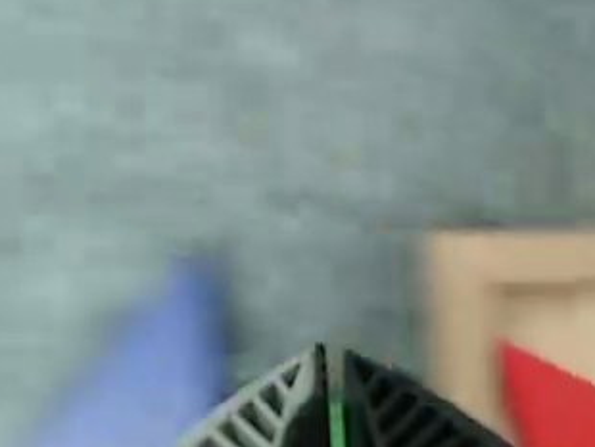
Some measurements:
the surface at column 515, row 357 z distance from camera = 15.5 cm
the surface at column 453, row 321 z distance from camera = 15.4 cm
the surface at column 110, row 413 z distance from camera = 15.2 cm
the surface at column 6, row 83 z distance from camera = 16.8 cm
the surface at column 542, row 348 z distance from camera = 16.1 cm
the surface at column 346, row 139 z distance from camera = 16.7 cm
